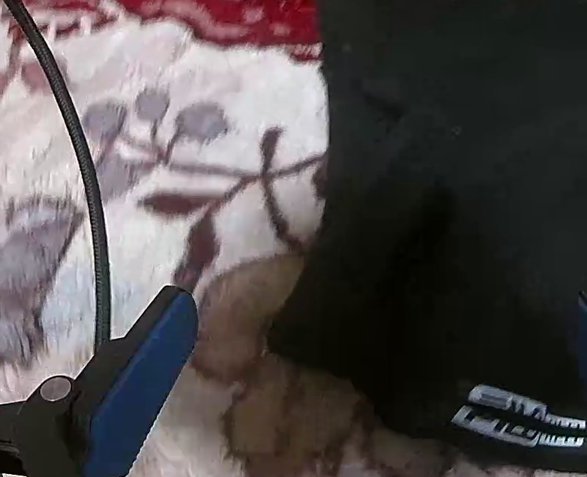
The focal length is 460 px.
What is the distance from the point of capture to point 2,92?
22.1 centimetres

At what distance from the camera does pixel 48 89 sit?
0.721 feet

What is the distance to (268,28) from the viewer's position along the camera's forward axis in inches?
10.02

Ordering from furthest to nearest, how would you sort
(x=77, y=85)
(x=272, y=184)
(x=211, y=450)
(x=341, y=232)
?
(x=77, y=85) → (x=272, y=184) → (x=341, y=232) → (x=211, y=450)

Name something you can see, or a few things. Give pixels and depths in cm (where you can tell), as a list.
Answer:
- fluffy floral blanket [34, 163]: 18.9 cm
- black pants [544, 163]
- black cable [71, 102]

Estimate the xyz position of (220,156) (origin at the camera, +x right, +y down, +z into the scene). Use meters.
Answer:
(-0.033, -0.035, 0.199)

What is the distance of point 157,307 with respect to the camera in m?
0.11

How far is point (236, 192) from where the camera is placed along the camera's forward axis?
0.19 m

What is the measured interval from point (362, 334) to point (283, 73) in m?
0.14

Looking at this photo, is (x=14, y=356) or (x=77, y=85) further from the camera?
(x=77, y=85)

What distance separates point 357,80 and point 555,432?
17.5cm

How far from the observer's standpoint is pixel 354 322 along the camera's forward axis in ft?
0.52

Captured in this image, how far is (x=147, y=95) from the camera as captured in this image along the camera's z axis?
213 mm

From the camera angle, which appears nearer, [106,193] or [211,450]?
[211,450]

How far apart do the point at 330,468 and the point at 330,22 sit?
8.21 inches

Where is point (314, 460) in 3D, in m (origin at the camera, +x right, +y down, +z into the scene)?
(0.004, 0.074, 0.143)

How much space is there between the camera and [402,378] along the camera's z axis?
14.4cm

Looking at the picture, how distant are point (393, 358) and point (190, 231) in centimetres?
9.0
